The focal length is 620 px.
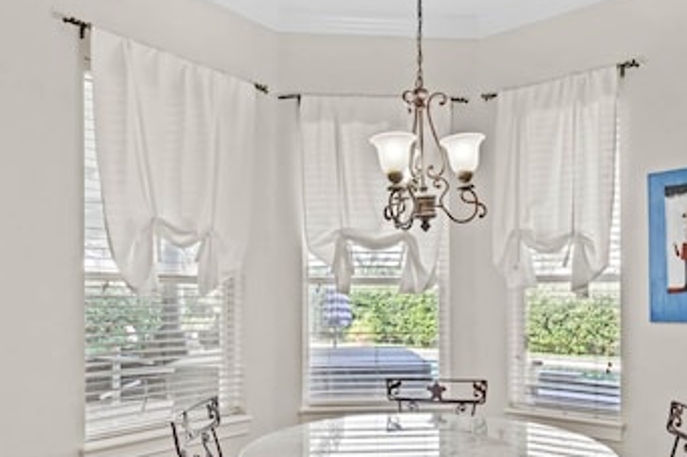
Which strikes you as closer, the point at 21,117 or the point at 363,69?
the point at 21,117

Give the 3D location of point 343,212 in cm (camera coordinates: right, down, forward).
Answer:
(1, -8, 364)

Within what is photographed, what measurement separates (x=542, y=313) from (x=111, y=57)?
101 inches

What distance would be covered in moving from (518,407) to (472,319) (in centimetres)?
58

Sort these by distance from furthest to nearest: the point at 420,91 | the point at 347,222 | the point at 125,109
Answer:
the point at 347,222 > the point at 125,109 > the point at 420,91

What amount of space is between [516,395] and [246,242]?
70.0 inches

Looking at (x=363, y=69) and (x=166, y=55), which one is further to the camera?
(x=363, y=69)

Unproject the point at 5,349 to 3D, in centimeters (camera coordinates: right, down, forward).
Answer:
(-138, 50, 258)

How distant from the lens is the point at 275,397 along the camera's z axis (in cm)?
357

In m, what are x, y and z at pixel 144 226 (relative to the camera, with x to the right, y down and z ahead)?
(-0.93, 0.00, 3.02)

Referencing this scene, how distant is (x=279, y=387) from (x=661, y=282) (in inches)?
84.8

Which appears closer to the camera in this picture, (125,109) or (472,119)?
(125,109)

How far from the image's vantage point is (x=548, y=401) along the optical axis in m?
3.40

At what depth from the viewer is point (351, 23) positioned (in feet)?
12.5

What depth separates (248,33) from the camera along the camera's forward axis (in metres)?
3.72

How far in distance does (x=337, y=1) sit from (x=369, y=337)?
193cm

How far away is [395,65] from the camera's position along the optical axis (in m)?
3.82

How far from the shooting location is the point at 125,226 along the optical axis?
9.69 ft

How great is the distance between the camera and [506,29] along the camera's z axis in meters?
3.77

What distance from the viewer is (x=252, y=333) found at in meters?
3.53

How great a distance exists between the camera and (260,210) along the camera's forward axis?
3.66 m

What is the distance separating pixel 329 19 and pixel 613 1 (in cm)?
156

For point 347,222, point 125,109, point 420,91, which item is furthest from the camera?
point 347,222
